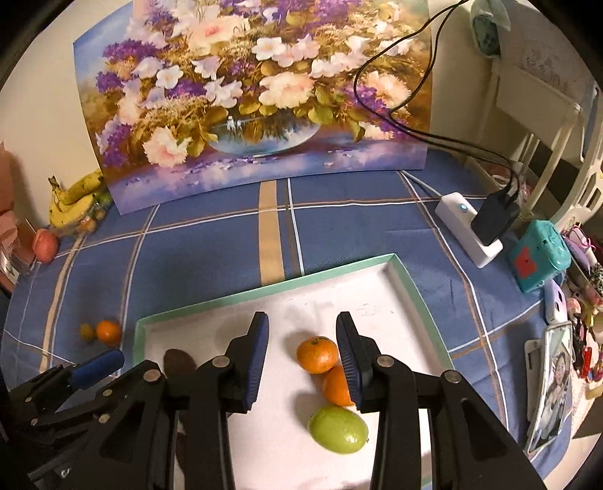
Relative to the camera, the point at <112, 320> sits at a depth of 9.0 inches.
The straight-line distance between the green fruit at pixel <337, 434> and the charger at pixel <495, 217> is 11.1 inches.
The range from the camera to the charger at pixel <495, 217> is 7.9 inches.
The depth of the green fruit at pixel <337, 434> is 5.3 inches.
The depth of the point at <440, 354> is 6.9 inches.
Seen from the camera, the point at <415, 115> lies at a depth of 11.4 inches.
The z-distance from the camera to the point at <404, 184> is 13.5 inches.
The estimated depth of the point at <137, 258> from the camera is 11.1 inches.
